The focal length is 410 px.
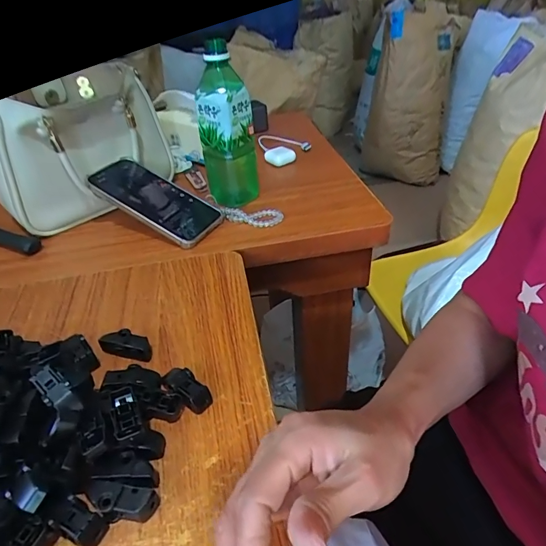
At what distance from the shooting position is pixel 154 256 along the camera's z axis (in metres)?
0.48

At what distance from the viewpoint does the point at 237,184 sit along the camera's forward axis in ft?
1.83

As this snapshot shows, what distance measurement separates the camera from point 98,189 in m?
0.51

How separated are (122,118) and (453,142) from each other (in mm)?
1533

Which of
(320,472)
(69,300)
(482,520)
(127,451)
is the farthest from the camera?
(69,300)

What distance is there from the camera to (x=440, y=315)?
36.1 centimetres

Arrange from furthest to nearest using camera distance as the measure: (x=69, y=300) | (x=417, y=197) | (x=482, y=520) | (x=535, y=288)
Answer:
(x=417, y=197), (x=69, y=300), (x=482, y=520), (x=535, y=288)

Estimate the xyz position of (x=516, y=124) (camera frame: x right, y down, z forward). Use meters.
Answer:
(0.640, -0.391, 1.063)

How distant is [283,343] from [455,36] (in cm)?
144.0

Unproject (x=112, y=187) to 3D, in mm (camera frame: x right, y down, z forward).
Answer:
(-203, -108, 511)

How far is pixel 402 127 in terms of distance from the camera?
1586 mm

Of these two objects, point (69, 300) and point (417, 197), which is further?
point (417, 197)

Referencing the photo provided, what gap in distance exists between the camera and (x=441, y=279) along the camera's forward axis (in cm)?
67.3

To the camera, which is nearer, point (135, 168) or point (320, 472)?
point (320, 472)

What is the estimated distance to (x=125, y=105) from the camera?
20.37 inches

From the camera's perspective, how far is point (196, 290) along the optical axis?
1.406 ft

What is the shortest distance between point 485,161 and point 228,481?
1145mm

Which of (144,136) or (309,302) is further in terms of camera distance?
(144,136)

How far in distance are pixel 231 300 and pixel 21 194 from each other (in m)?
0.32

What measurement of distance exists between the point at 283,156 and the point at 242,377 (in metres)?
0.42

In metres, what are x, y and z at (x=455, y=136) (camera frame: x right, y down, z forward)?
(0.759, -0.567, 1.685)

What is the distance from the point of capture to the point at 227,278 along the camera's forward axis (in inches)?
16.97

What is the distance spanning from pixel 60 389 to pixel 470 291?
0.34 metres
